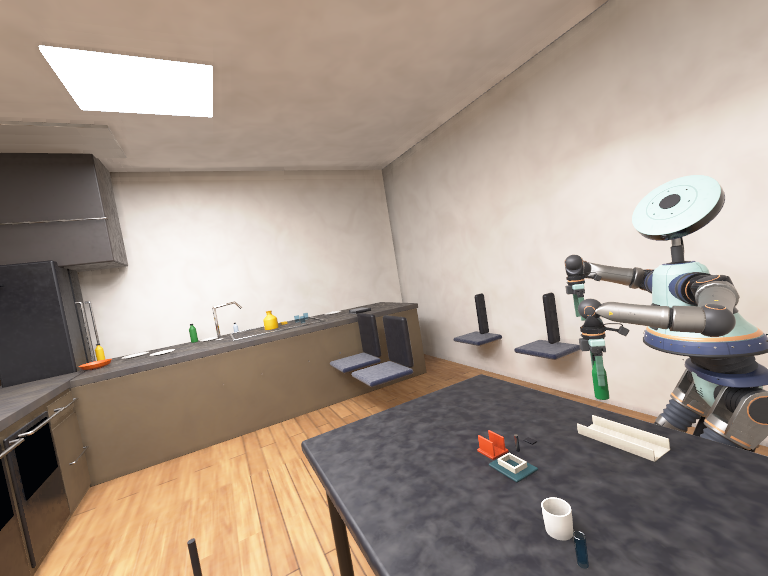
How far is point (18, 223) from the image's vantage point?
9.821 ft

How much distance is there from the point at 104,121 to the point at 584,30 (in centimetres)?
385.9

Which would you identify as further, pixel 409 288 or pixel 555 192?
pixel 409 288

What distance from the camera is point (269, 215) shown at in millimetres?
4608

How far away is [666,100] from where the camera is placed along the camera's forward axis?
7.091 feet

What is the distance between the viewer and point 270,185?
4.622 meters

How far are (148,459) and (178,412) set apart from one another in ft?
1.442

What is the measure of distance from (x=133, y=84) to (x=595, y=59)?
3.309m

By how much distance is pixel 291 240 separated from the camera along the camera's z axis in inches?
186.41

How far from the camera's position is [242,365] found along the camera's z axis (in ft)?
11.029

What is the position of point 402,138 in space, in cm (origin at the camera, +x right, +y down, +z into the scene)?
(23.1, -187.1, 422.8)

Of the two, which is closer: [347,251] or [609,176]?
[609,176]

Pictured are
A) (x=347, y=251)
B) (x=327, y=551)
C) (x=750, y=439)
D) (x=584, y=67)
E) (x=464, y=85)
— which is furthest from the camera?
(x=347, y=251)

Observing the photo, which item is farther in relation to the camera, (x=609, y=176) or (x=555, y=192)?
(x=555, y=192)

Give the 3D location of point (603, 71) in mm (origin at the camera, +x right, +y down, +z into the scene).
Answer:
(1590, -1568, 2448)

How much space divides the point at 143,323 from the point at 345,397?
98.80 inches

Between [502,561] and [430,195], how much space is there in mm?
4184

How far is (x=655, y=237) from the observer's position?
1.327 m

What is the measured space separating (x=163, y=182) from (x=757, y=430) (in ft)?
17.046

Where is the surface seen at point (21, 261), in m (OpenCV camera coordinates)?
(-3.236, -0.237, 3.016)

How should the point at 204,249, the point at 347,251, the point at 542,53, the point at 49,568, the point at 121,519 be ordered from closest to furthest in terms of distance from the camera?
1. the point at 49,568
2. the point at 121,519
3. the point at 542,53
4. the point at 204,249
5. the point at 347,251

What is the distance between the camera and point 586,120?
102.56 inches

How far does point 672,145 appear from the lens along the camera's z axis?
2172mm
